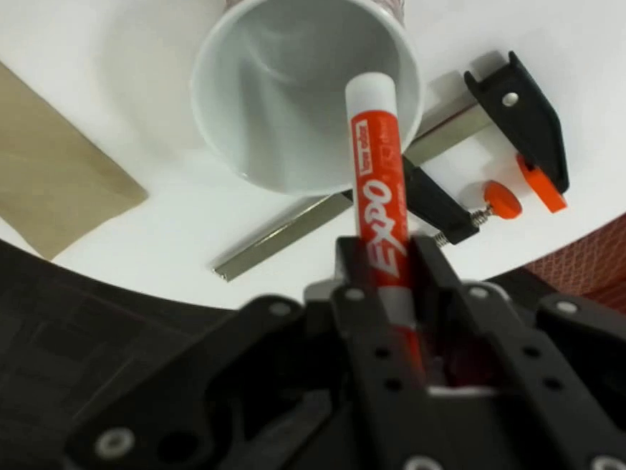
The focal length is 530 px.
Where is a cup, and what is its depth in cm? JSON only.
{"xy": [308, 30], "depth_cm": 26.5}
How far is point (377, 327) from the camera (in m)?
0.107
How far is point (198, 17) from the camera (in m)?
0.271
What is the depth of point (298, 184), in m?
0.221
